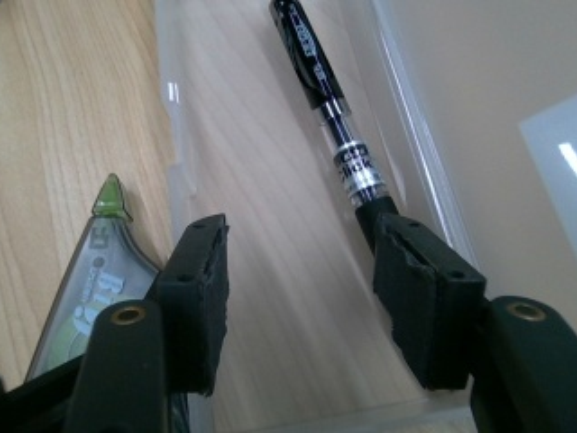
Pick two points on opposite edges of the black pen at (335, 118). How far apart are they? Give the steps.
Actual size ≈ 1.0 cm
Endpoints: (321, 125), (351, 112)
Apparent size = √((351 - 321)² + (125 - 112)²) = 33 px
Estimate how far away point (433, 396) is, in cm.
10.5
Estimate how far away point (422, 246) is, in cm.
7.7
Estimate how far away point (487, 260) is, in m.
0.120
